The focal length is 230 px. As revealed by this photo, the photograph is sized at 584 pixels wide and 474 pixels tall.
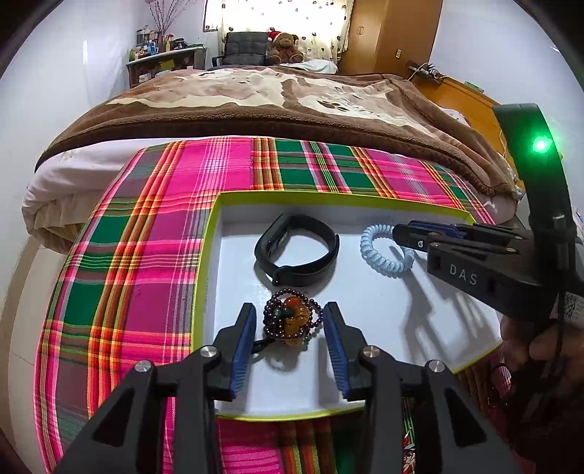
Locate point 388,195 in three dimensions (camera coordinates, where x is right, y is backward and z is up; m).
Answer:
(0.119, -0.245, 0.067)

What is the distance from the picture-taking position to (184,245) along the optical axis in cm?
16.7

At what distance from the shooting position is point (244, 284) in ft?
0.50

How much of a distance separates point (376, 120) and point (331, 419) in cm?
77.9

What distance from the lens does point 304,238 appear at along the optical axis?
183 millimetres

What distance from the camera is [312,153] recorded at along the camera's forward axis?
280 mm

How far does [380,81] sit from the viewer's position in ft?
3.99

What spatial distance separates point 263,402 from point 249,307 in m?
0.06

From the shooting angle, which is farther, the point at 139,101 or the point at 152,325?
the point at 139,101

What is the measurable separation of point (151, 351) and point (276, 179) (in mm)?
200

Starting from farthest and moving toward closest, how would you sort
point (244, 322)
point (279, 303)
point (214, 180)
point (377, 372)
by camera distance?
1. point (214, 180)
2. point (279, 303)
3. point (244, 322)
4. point (377, 372)

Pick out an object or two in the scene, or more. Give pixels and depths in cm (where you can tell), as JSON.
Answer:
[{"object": "dark beaded bracelet", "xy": [292, 324]}, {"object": "black wristband", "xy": [297, 249], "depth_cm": 17.6}]

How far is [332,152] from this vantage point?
28.9 cm

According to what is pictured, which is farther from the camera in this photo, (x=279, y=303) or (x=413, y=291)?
(x=413, y=291)

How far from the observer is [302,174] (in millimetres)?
247

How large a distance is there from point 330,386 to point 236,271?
3.95 inches

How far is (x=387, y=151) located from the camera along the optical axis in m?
0.43

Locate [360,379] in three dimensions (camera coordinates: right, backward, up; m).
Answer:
(0.025, -0.066, -0.044)
